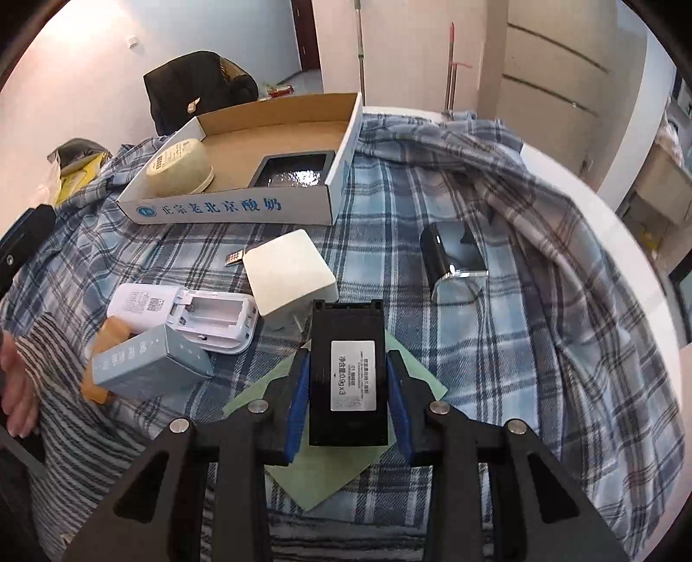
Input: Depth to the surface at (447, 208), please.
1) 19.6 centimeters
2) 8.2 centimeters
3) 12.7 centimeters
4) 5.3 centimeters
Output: 1)
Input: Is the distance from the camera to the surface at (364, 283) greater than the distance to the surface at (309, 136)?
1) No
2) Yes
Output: 1)
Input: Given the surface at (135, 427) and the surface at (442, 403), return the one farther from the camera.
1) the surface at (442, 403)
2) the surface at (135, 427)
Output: 2)
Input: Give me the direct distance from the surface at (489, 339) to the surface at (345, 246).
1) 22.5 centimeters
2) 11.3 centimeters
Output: 2)
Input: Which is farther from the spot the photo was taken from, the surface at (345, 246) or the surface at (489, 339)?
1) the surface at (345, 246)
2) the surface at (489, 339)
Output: 1)
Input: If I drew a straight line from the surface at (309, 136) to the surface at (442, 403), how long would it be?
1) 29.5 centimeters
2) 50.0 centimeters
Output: 1)
